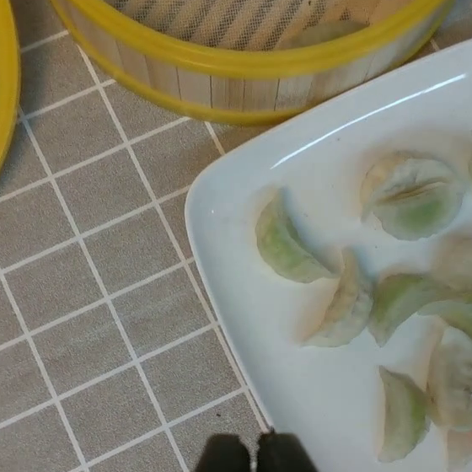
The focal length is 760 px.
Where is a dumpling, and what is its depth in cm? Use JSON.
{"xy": [291, 260], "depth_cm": 40.2}
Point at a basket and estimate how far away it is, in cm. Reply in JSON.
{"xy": [223, 68], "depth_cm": 37.7}
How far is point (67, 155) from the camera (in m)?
0.43
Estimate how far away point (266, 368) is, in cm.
40.5
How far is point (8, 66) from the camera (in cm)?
41.3
